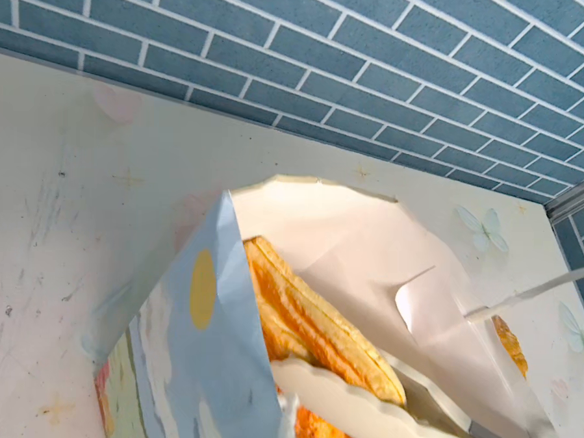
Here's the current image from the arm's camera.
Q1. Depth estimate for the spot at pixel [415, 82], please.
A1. 23.7 in

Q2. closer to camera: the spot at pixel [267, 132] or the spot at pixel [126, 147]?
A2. the spot at pixel [126, 147]

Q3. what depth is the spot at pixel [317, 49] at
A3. 21.3 in

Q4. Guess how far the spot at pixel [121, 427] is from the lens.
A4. 11.3 in

